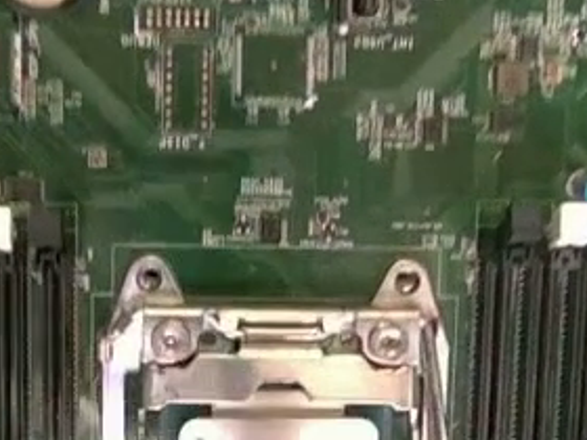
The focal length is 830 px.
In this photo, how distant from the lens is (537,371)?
189mm

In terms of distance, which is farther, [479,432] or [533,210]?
[479,432]

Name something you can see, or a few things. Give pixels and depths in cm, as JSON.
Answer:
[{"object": "motherboard", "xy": [254, 118], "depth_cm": 17.9}]

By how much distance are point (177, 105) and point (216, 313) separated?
45 mm

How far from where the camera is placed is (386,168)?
0.183m

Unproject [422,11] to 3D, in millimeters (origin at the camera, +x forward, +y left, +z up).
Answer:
(181, -28, 45)

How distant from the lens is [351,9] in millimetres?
167

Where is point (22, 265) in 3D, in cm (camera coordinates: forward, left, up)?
(17.2, 5.7, -1.0)

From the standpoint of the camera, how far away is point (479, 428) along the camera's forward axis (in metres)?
0.190

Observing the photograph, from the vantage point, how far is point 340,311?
0.593 ft

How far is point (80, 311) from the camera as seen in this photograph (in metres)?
0.178

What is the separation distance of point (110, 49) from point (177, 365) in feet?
0.226

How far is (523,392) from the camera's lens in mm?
189

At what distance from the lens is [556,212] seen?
0.564ft

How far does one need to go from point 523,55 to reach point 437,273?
51mm

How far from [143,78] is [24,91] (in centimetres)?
2.6
